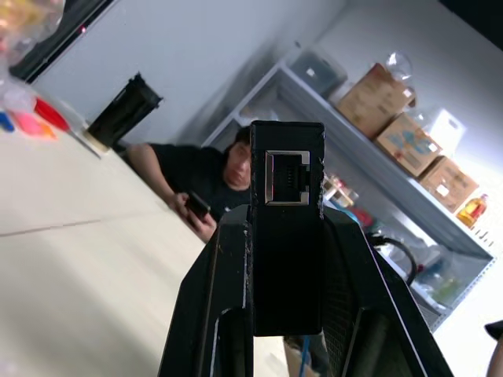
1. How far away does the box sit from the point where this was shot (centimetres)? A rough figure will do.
8cm.
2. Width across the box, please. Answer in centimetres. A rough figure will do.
2cm.
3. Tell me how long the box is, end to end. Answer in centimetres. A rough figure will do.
6cm.
